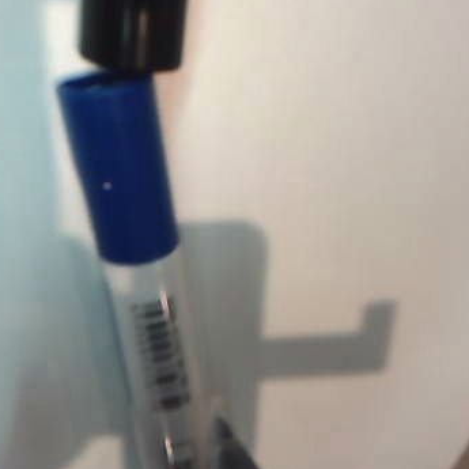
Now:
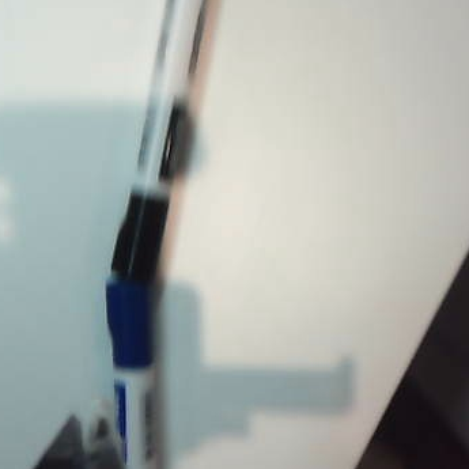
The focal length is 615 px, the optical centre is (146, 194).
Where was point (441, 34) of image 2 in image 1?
out of view
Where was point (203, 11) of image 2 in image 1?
out of view
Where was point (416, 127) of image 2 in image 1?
out of view
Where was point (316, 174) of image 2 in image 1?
out of view
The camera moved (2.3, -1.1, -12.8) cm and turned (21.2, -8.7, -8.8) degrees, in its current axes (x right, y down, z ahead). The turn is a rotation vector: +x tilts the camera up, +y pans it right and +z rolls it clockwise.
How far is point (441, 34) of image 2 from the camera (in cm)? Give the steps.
In image 1: out of view, so can't triangulate
Estimated depth: about 22.4 cm
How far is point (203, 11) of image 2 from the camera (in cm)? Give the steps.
In image 1: out of view, so can't triangulate
Estimated depth: about 22.7 cm
